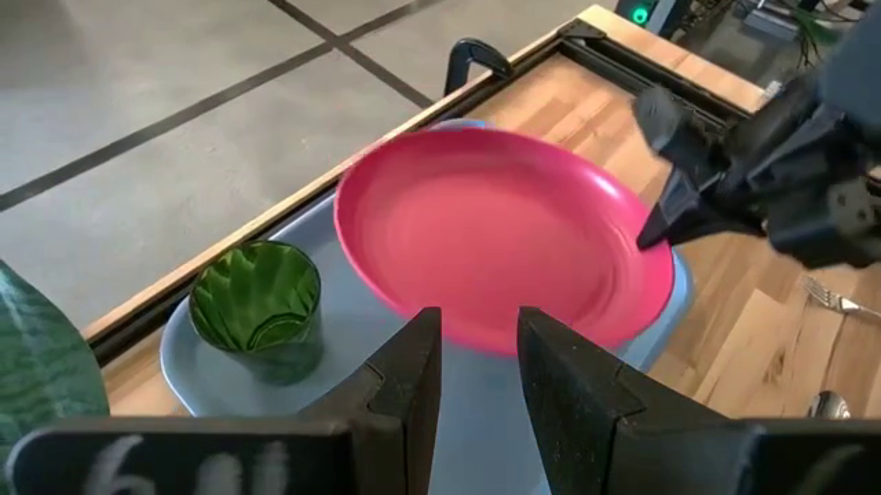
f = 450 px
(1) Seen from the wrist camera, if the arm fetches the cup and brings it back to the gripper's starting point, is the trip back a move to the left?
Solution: No
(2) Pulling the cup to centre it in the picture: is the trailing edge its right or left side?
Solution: Left
